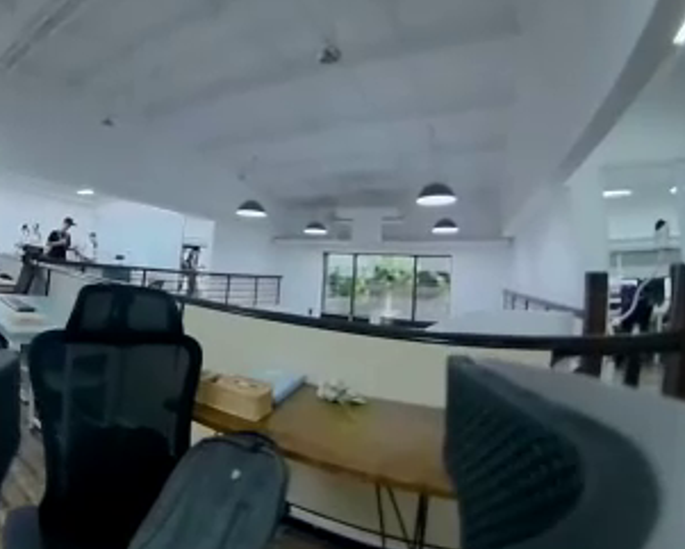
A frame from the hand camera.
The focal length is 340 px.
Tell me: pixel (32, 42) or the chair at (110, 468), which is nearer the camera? The chair at (110, 468)
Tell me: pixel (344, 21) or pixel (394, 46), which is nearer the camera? Pixel (344, 21)
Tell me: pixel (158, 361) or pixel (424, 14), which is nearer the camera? Pixel (158, 361)
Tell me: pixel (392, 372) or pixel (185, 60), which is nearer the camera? Pixel (392, 372)
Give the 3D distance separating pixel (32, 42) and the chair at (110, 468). 13.2 feet
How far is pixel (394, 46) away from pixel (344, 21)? 2.3 feet
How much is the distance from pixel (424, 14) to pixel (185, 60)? 9.0 feet
